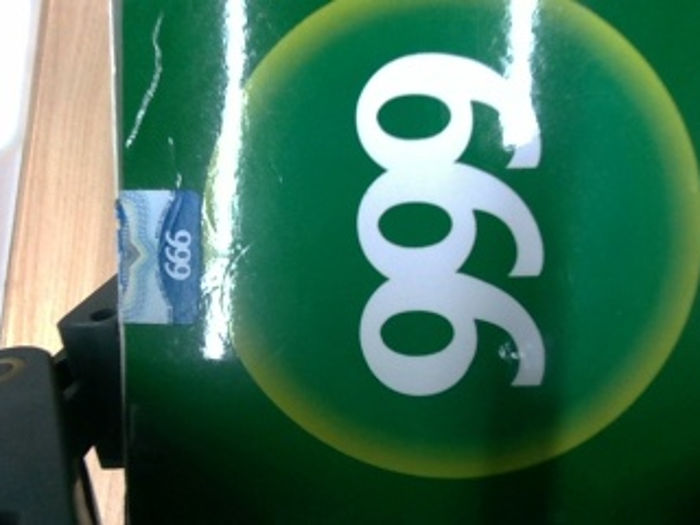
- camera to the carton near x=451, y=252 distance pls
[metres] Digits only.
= 0.058
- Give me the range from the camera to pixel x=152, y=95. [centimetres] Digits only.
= 6.0
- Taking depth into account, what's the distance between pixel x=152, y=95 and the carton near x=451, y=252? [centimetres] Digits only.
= 4.1
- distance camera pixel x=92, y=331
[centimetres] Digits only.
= 7.6
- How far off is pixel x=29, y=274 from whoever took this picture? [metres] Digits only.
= 0.143
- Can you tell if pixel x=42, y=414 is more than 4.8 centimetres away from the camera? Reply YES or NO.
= YES
